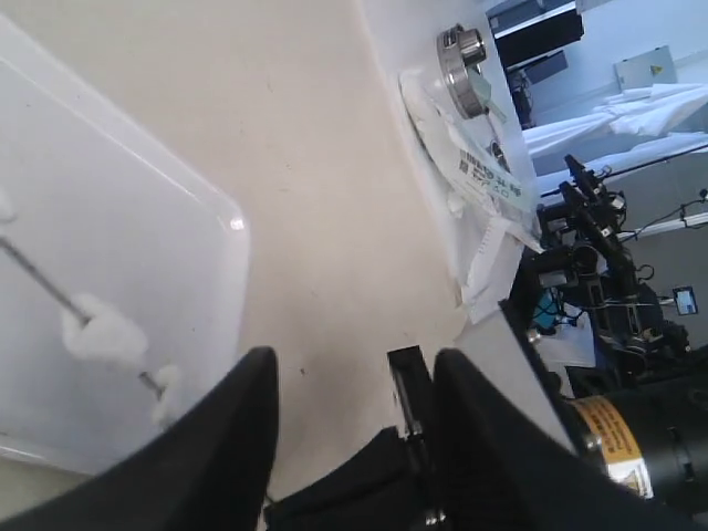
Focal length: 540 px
What distance separates pixel 486,498 from the camera? Measure in cm. No need to be exact.
Close to 8 centimeters.
pixel 99,435 vs pixel 208,186, which is further away
My answer is pixel 208,186.
In this image, which is closer: pixel 693,42 or pixel 146,294?
Pixel 146,294, it seems.
what's the gap in depth from pixel 468,82 to pixel 675,334
Measure in cm. No need to be exact.
Roughly 80 centimeters.
Measure how far pixel 146,294 and pixel 208,186 are from each other. Measure in cm. No need to be exact.
approx 10 centimeters
If I drew a straight line from pixel 693,42 to pixel 675,334, how long would it be? Measure in cm. No need to be exact.
They're about 439 centimeters apart.
what is distance between pixel 99,435 and pixel 486,498
Measure in cm. No need to be exact.
Somewhere around 24 centimeters.
